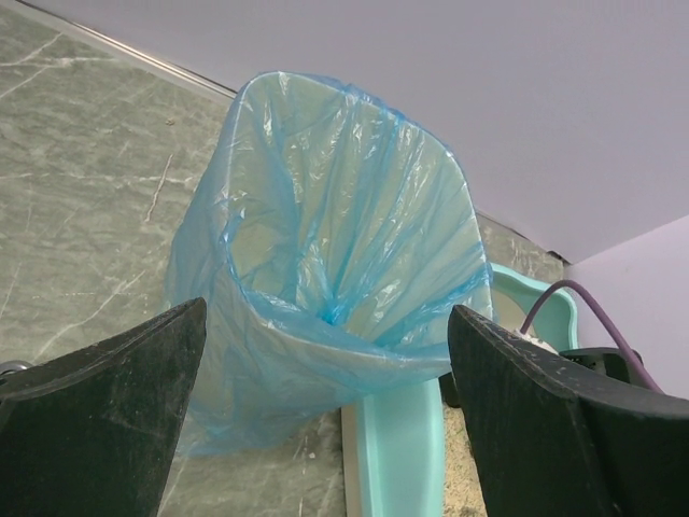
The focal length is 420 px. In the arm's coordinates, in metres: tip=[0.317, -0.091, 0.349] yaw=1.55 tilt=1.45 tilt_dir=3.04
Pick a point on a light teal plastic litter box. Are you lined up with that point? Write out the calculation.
Light teal plastic litter box: at (393, 431)
Going straight down, the gripper lands at: (204, 394)
Gap right in the picture ≈ 0.201 m
Gap up in the picture ≈ 0.006 m, after correcting for the viewing angle (in raw pixels, the point is below the landing spot)
Picture right, in the arm's axes = (cos(yaw), sin(yaw)) = (cos(1.55), sin(1.55)) = (0.021, 1.000)
Picture up, in the arm's axes = (-sin(yaw), cos(yaw)) = (-1.000, 0.021)
Move = gap right × picture right + gap up × picture up = 0.201 × (0.021, 1.000) + 0.006 × (-1.000, 0.021) = (-0.002, 0.201) m
Target = tip + move = (0.317, -0.091) + (-0.002, 0.201) = (0.315, 0.110) m
Distance to move = √((-0.002)² + 0.201²) = 0.201 m
Lined up (within 0.02 m)? 0.201 ≥ 0.02, so no
